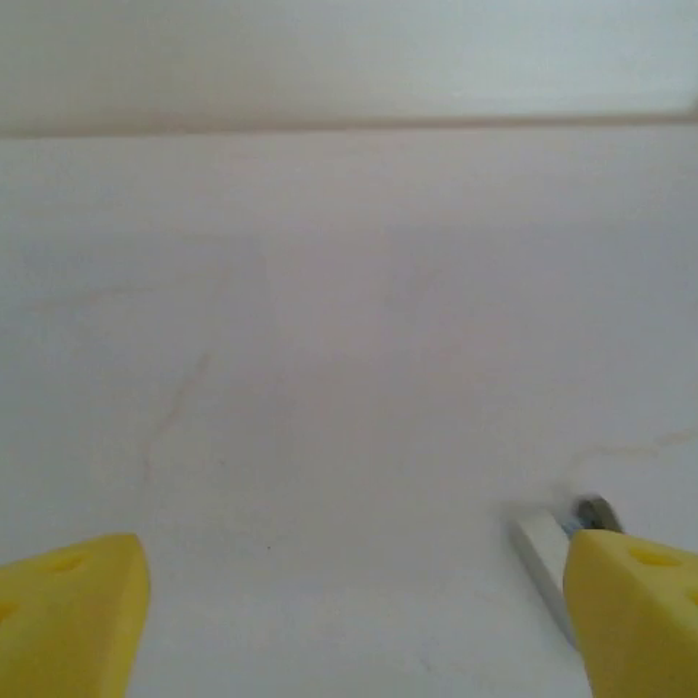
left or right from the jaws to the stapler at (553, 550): right
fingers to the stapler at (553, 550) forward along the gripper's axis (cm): 12.5
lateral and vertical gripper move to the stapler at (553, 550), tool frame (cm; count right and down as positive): (9.1, 12.3)
